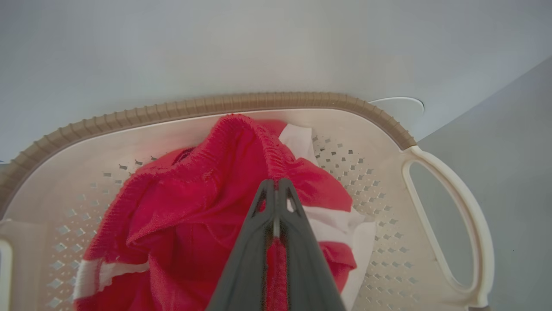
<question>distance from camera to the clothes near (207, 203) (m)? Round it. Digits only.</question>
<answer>0.15</answer>
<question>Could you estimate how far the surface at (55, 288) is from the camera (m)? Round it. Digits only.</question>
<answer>0.14</answer>
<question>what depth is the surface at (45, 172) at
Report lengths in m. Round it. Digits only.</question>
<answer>0.14</answer>
